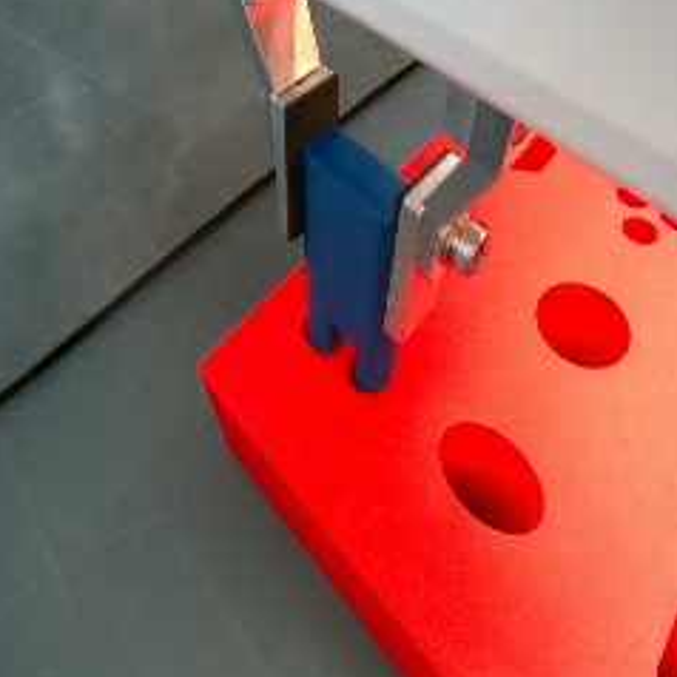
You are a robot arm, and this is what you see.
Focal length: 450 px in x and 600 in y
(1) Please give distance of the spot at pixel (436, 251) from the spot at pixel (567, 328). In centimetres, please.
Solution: About 12.3 centimetres.
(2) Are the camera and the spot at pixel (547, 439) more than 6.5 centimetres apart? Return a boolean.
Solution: True
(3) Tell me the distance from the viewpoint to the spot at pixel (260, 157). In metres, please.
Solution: About 0.318 metres.
